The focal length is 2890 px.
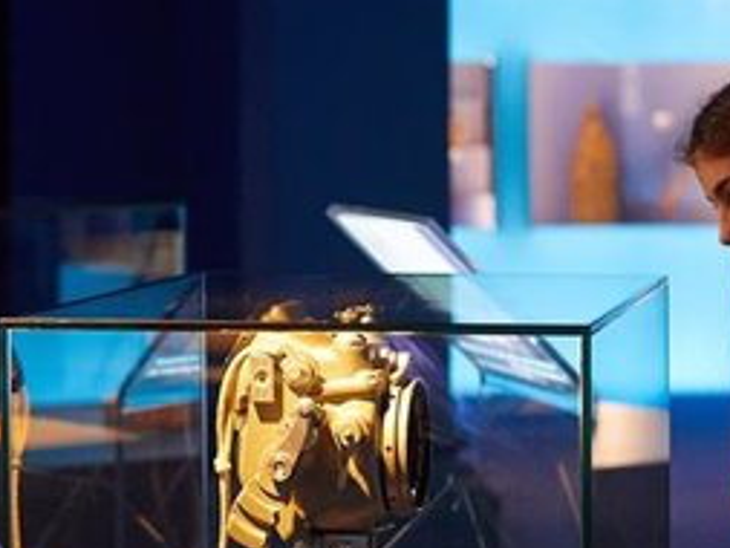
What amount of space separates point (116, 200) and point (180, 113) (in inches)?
21.7

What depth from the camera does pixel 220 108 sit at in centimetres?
892

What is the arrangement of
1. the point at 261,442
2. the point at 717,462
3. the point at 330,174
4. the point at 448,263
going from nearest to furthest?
the point at 261,442 < the point at 448,263 < the point at 330,174 < the point at 717,462

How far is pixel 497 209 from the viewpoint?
597 inches

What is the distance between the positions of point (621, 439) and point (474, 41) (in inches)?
475

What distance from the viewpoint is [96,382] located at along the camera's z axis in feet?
12.4

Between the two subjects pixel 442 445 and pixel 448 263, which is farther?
pixel 448 263

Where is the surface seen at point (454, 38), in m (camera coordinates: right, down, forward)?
(0.46, -1.22, 15.15)

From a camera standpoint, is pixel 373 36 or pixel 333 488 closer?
pixel 333 488

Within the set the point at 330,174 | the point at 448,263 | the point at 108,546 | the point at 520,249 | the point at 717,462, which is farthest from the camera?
the point at 520,249

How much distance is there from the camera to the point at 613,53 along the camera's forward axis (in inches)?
603

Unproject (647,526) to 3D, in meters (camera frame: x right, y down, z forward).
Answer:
(0.34, 0.30, 3.48)

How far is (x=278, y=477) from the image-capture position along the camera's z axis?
3.03 metres

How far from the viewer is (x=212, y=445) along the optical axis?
3.30m

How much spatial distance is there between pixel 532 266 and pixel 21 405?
11.9 metres

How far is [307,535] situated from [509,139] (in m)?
12.2

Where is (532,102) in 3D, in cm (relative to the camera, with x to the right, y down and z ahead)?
(86, -89, 1512)

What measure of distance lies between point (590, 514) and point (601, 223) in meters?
12.4

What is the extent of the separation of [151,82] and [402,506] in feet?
21.2

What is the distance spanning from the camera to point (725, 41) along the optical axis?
604 inches

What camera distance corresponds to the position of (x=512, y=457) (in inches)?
149

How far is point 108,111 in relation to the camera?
9.56 m

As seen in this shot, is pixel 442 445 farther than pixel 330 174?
No
